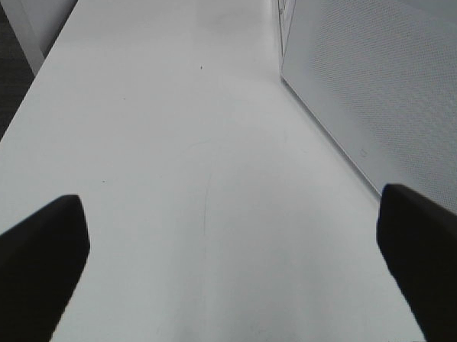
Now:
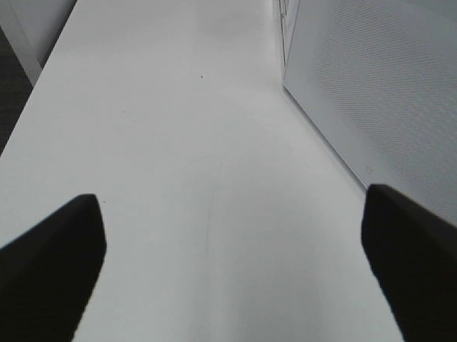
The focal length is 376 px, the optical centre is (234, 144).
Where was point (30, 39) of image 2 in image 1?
[34, 28]
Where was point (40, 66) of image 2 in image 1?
[43, 56]
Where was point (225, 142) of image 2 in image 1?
[224, 129]
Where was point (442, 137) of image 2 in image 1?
[435, 115]
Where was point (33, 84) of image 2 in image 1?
[34, 74]
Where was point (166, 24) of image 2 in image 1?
[167, 19]
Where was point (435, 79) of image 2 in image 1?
[427, 58]
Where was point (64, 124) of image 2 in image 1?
[66, 109]
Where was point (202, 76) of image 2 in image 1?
[202, 67]
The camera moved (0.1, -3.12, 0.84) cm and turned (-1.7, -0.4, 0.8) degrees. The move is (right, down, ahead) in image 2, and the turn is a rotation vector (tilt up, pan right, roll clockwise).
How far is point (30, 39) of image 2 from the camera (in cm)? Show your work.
Same point in image 1: (34, 28)
Lens distortion: small
With the camera's turn undone = (34, 28) rotated by (1.7, 0.4, -0.8) degrees = (34, 19)
Parallax in y = 19 − 39 = -20 px
Pixels from centre = 19 − 144 = -125 px
Depth = (focal length × move down − pixels from centre × move ahead) / parallax = (376 × (-3.12) − (-125) × 0.84) / (-20) = (-1173.12 − (-105)) / (-20) = -1068.12 / (-20) = 53.4 cm
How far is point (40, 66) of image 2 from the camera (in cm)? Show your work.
Same point in image 1: (43, 56)
Lens distortion: small
With the camera's turn undone = (43, 56) rotated by (1.7, 0.4, -0.8) degrees = (44, 47)
Parallax in y = 47 − 66 = -19 px
Pixels from centre = 47 − 144 = -97 px
Depth = (focal length × move down − pixels from centre × move ahead) / parallax = (376 × (-3.12) − (-97) × 0.84) / (-19) = (-1173.12 − (-81.48)) / (-19) = -1091.64 / (-19) = 57.5 cm
